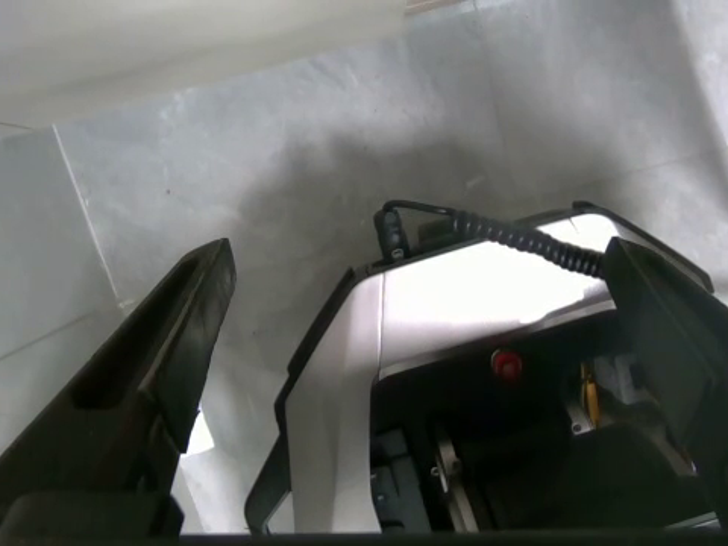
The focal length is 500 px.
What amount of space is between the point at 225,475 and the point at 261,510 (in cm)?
25.0

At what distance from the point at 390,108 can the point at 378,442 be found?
0.413 metres

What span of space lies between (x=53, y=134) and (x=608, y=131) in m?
0.720

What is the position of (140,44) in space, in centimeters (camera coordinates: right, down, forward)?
(-17.5, -17.8, 39.3)

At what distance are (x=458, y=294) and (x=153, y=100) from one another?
0.460m

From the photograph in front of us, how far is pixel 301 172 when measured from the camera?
0.651 meters

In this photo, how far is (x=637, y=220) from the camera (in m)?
0.684

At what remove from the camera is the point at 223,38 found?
1.431 ft

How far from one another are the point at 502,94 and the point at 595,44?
0.460 feet

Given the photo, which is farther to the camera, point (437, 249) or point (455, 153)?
point (455, 153)

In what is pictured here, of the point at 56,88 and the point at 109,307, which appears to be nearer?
the point at 56,88

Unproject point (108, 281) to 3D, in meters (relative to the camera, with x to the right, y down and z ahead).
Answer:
(-0.337, 0.011, 0.662)

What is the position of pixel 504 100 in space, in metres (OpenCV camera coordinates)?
(0.186, -0.228, 0.648)

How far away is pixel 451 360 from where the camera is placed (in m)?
0.459

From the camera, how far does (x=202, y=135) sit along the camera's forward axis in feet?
2.091

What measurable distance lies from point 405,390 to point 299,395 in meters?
0.100

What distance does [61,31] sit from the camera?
12.92 inches

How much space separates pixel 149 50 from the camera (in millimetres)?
414

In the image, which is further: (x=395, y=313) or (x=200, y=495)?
(x=200, y=495)

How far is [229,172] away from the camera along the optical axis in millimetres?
647

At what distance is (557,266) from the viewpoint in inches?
16.74
